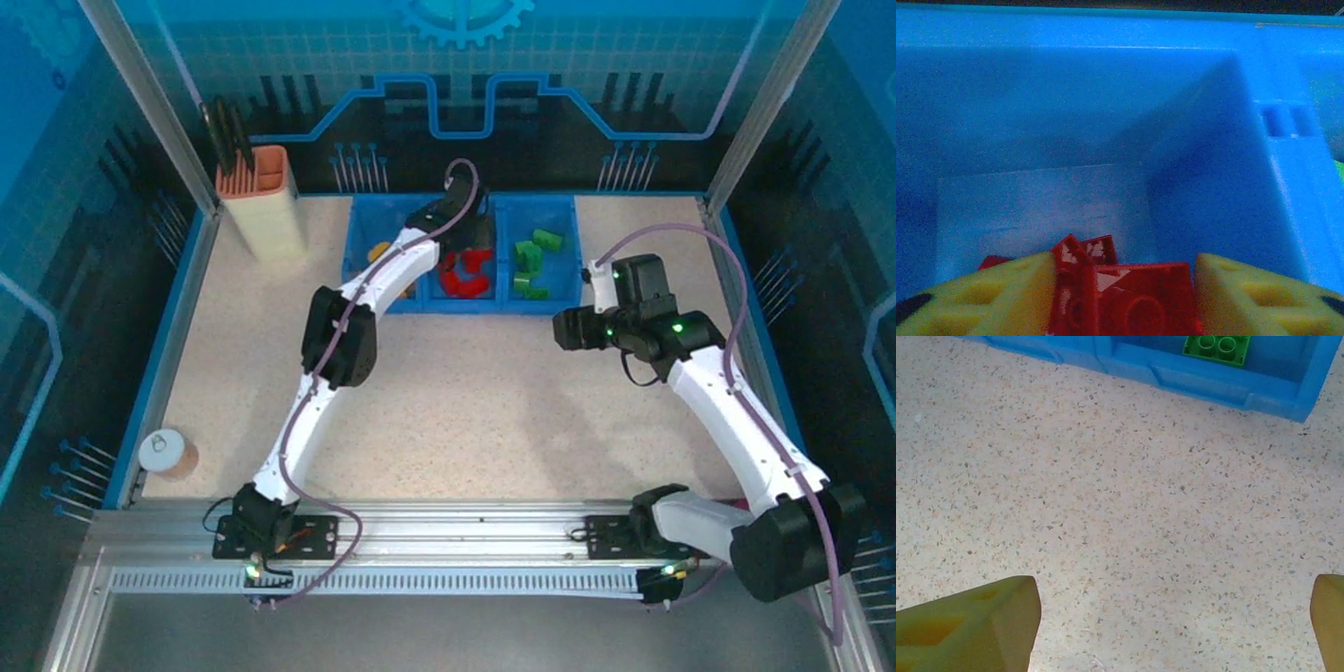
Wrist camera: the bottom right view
the green legos at 1216,341 alignment move from the gripper axis - 36 mm right; 23 mm up.
the tray at 1196,382 side relative to gripper (left/right) - Right.
the green legos at 1216,341 depth from viewpoint - 299 mm.
the tray at 1196,382 camera distance - 257 mm.
